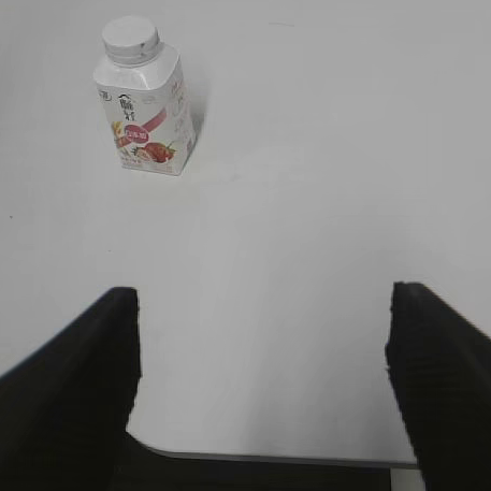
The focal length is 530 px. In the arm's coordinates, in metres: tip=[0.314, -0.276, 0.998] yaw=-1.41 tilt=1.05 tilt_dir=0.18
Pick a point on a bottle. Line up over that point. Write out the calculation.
Bottle: pixel (145, 111)
Going straight down, the gripper lands: below the image
Error right in the image ≈ -0.091 m
Error up in the image ≈ 0.247 m
Image right, in the arm's axes = (cos(yaw), sin(yaw)) = (cos(-1.41), sin(-1.41)) = (0.160, -0.987)
Image up, in the arm's axes = (-sin(yaw), cos(yaw)) = (0.987, 0.160)
Move = error right · image right + error up · image up = -0.091 · (0.160, -0.987) + 0.247 · (0.987, 0.160) = (0.229, 0.129) m
Goal = tip + move = (0.314, -0.276) + (0.229, 0.129) = (0.543, -0.147) m
Length of the move = √(0.229² + 0.129²) = 0.263 m
Lined up already (within 0.02 m)? 0.263 ≥ 0.02, so no
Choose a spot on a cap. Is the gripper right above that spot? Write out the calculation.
Cap: pixel (129, 38)
Going straight down, the gripper lands: below the image
Error right in the image ≈ -0.093 m
Error up in the image ≈ 0.265 m
Image right, in the arm's axes = (cos(yaw), sin(yaw)) = (cos(-1.41), sin(-1.41)) = (0.160, -0.987)
Image up, in the arm's axes = (-sin(yaw), cos(yaw)) = (0.987, 0.160)
Move = error right · image right + error up · image up = -0.093 · (0.160, -0.987) + 0.265 · (0.987, 0.160) = (0.247, 0.134) m
Goal = tip + move = (0.314, -0.276) + (0.247, 0.134) = (0.561, -0.142) m
Length of the move = √(0.247² + 0.134²) = 0.281 m
Lined up (within 0.02 m)? 0.281 ≥ 0.02, so no
